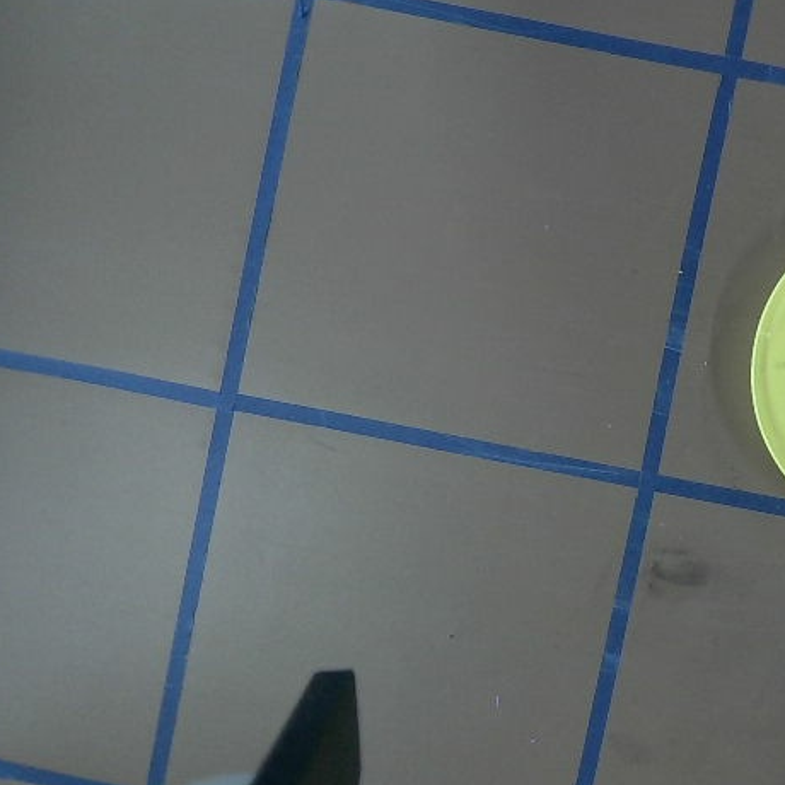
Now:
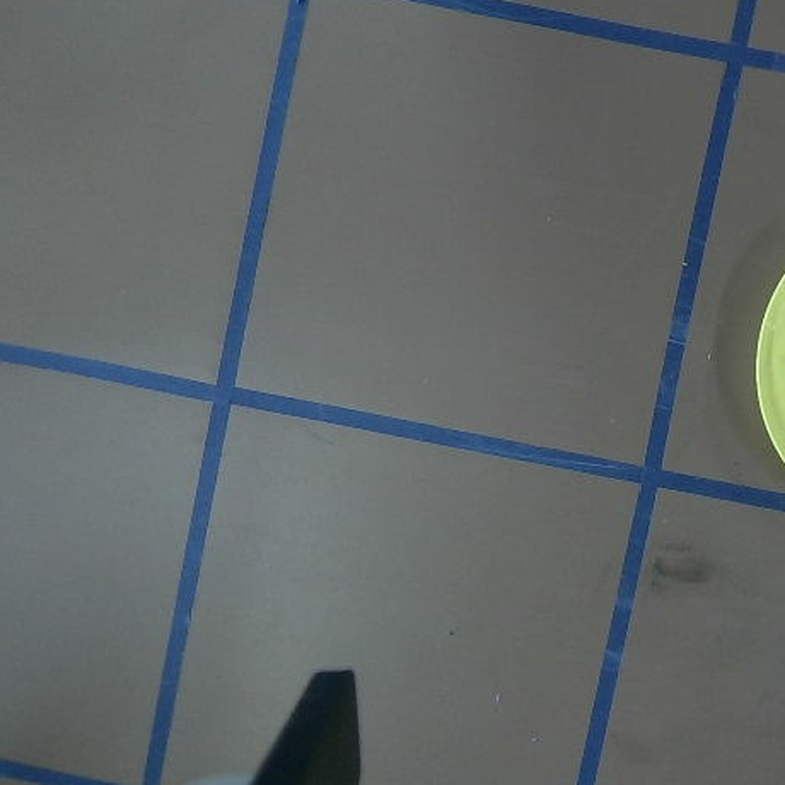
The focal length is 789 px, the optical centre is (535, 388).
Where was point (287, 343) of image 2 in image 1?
[290, 351]
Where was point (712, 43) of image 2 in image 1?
[707, 56]
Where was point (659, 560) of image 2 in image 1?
[656, 564]
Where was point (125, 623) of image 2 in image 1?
[129, 627]
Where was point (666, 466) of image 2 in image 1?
[663, 471]
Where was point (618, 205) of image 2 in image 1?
[615, 214]
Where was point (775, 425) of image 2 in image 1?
[770, 431]
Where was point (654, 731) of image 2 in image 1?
[652, 732]
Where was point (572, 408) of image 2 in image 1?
[570, 414]
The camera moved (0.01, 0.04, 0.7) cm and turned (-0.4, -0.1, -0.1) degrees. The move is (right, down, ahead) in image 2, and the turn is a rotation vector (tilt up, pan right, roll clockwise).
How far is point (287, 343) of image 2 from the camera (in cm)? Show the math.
Same point in image 1: (290, 351)
Lens distortion: small
Without the rotation = (290, 351) rotated by (0.4, 0.1, 0.1) degrees = (291, 345)
Disparity in x = 291 - 287 = 4 px, too small to triangulate
Depth ~ 44.0 cm
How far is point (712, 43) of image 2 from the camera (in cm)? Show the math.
Same point in image 1: (707, 56)
Lens distortion: small
Without the rotation = (707, 56) rotated by (0.4, 0.1, 0.1) degrees = (710, 50)
Disparity in y = 50 - 43 = 7 px, too small to triangulate
Depth ~ 43.4 cm
